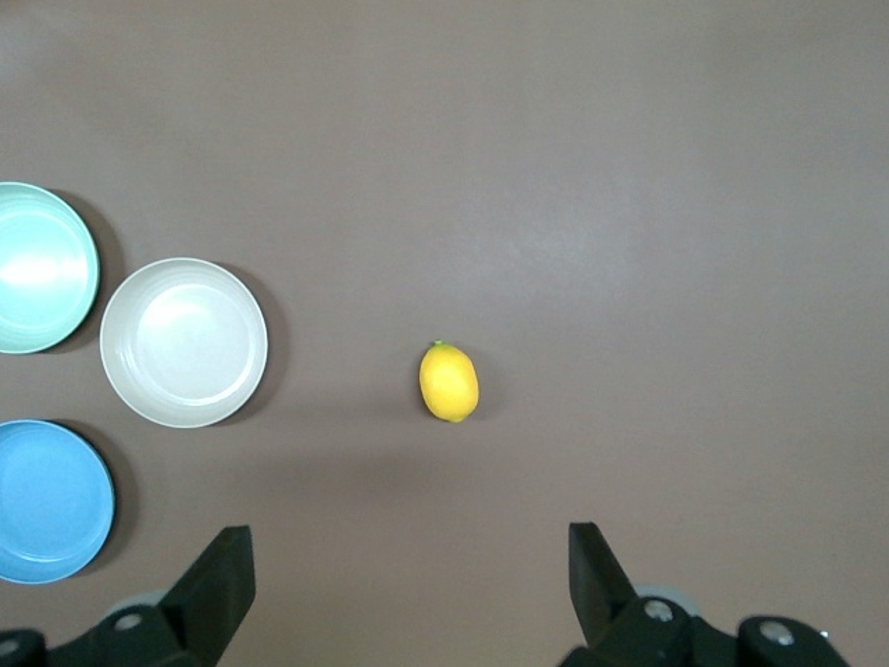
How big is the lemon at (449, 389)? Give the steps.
Physical size ≈ 8.4 cm
Edges: (449, 345), (449, 421)
Size in pixels = 421 - 345 = 76 px
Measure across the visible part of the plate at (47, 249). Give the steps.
Physical size ≈ 18.0 cm
Edges: (50, 192), (50, 346)
Size in pixels = 346 - 192 = 154 px
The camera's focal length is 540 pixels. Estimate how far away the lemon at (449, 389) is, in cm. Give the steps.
Depth = focal length · physical size / size in pixels = 540 · 8.4 / 76 = 59.7 cm
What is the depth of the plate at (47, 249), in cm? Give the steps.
Depth = focal length · physical size / size in pixels = 540 · 18.0 / 154 = 63.1 cm
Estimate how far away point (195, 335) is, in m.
0.636
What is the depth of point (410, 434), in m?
0.639
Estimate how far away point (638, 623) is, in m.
0.101
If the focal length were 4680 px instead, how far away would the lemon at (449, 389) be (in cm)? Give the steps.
Depth = focal length · physical size / size in pixels = 4680 · 8.4 / 76 = 517.3 cm
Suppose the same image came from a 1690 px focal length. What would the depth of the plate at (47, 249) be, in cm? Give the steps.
Depth = focal length · physical size / size in pixels = 1690 · 18.0 / 154 = 197.5 cm
